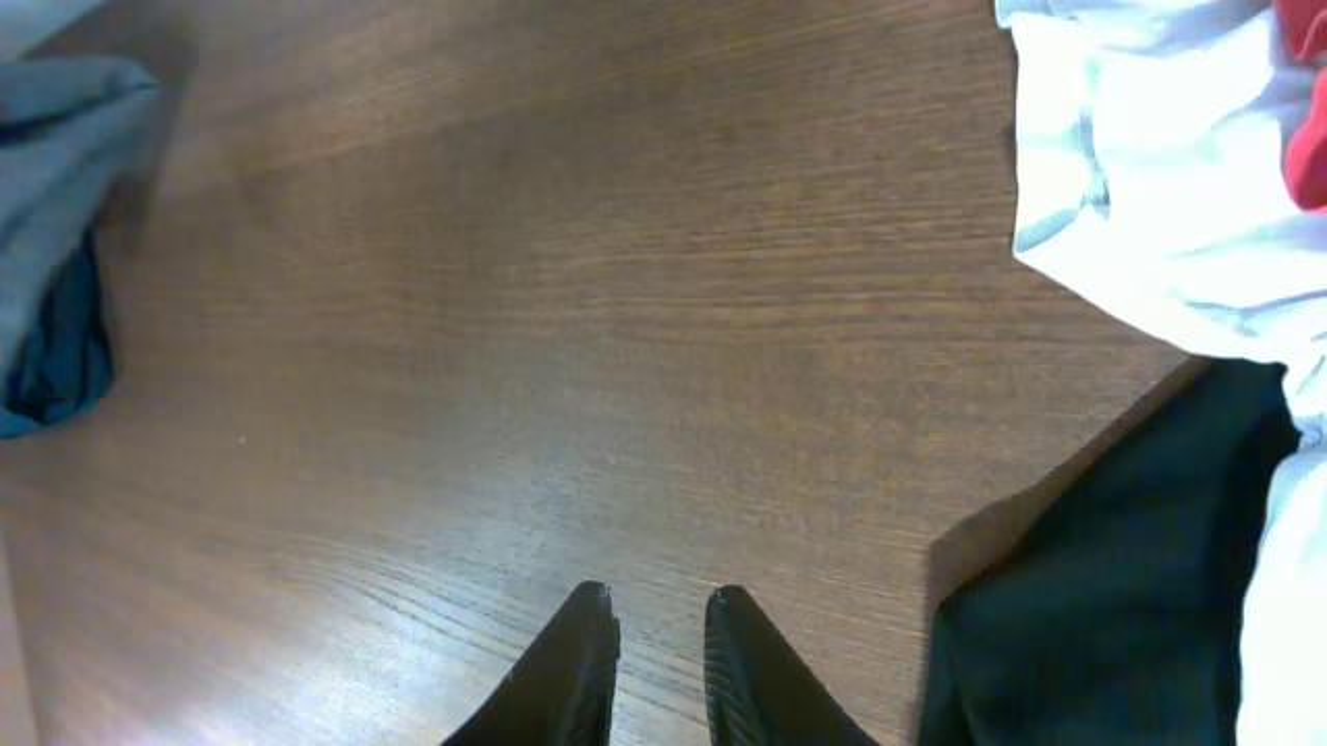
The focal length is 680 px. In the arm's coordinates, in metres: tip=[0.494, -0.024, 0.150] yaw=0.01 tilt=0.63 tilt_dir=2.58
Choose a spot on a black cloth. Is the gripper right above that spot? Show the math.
Black cloth: at (1085, 641)
Going straight down, the gripper lands at: (901, 431)
Offset right in the picture ≈ 0.056 m
Offset up in the picture ≈ -0.053 m
Picture right, in the arm's axes = (cos(yaw), sin(yaw)) = (cos(0.01), sin(0.01)) = (1.000, 0.010)
Picture up, in the arm's axes = (-sin(yaw), cos(yaw)) = (-0.010, 1.000)
Move = offset right × picture right + offset up × picture up = 0.056 × (1.000, 0.010) + (-0.053) × (-0.010, 1.000) = (0.057, -0.052) m
Target = tip + move = (0.494, -0.024) + (0.057, -0.052) = (0.551, -0.076) m
Length of the move = √(0.057² + (-0.052)²) = 0.077 m
Lined up (within 0.02 m)? 0.077 ≥ 0.02, so no
